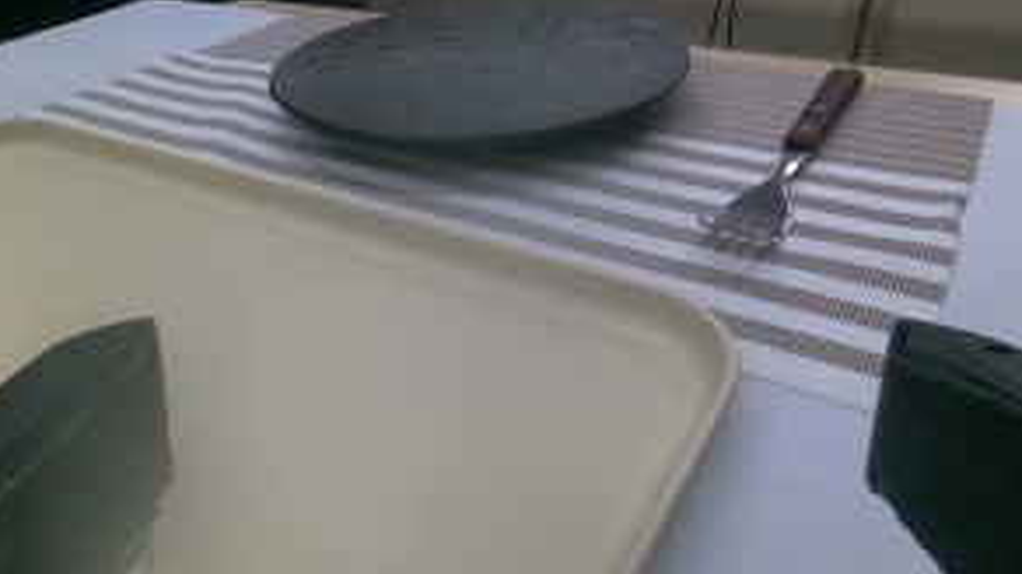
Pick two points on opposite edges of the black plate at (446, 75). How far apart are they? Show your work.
Actual size ≈ 19.9 cm
Edges: (271, 87), (686, 55)
Apparent size = √((686 − 271)² + (87 − 55)²) = 416 px
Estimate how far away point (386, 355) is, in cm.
22.0
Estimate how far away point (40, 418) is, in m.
0.067
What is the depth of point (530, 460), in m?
0.182
